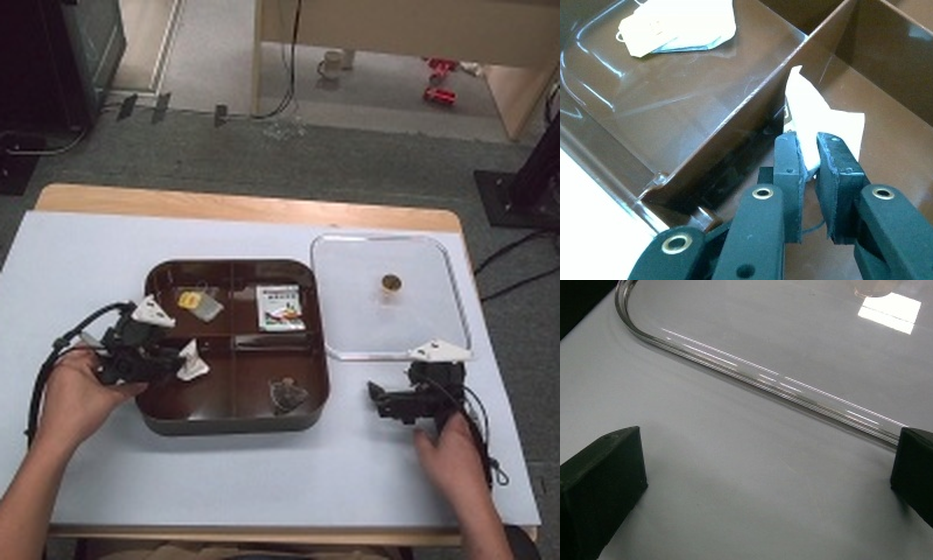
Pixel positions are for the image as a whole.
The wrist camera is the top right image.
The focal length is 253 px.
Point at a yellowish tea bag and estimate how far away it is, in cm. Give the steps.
Pixel: (678, 27)
Opposite edges: (619, 31), (734, 19)
Size in pixels = sqrt((734 - 619)^2 + (31 - 19)^2) = 116 px
Physical size: about 6.5 cm
Depth = focal length * physical size / size in pixels = 253 * 6.5 / 116 = 14.2 cm
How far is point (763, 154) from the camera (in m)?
0.134
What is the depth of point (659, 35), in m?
0.142
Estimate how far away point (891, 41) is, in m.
0.124
